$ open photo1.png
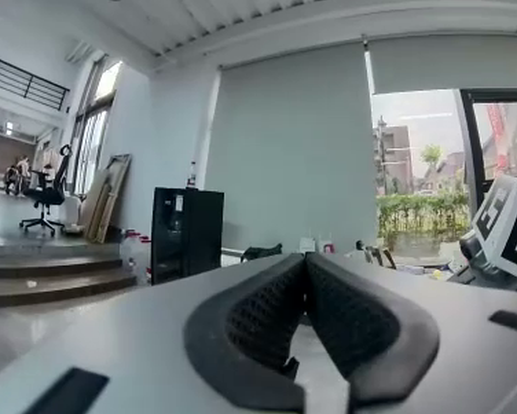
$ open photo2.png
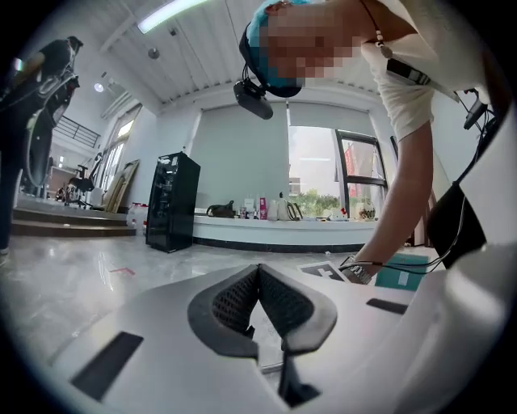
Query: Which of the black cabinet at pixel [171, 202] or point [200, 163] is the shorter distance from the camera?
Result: black cabinet at pixel [171, 202]
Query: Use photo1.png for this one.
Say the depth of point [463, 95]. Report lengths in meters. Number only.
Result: 1.07
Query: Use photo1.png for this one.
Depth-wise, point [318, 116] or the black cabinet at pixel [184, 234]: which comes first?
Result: black cabinet at pixel [184, 234]
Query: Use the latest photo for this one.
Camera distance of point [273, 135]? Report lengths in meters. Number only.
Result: 1.82
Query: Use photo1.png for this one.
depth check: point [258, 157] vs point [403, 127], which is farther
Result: point [258, 157]
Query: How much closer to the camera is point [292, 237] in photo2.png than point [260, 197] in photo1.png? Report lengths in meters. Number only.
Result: 0.56
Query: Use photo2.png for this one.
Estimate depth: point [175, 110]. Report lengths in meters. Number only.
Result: 1.95
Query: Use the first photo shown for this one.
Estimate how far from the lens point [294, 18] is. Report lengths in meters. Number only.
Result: 1.47
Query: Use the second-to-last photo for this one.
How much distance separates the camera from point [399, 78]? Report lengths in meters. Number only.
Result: 1.31
